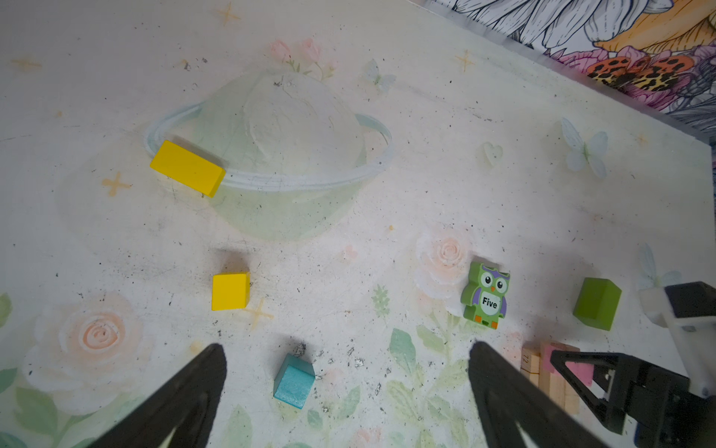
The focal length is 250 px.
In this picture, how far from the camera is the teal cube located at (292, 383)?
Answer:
24.1 cm
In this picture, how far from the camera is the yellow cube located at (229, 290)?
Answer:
23.8 cm
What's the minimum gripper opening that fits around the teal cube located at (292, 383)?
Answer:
3.5 cm
